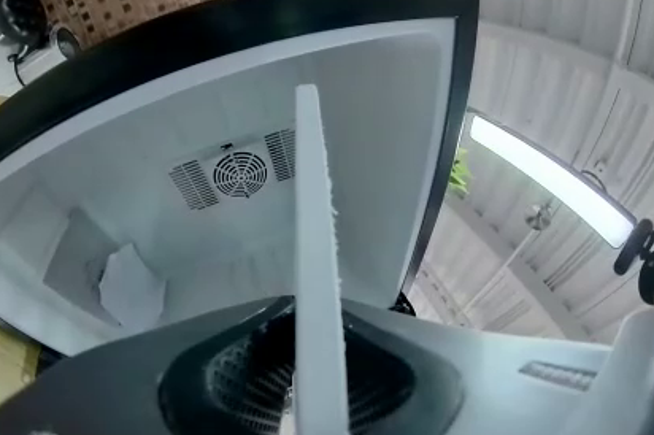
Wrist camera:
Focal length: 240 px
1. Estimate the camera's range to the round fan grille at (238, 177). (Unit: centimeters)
33.2 centimeters.
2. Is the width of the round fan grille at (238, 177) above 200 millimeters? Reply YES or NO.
NO.
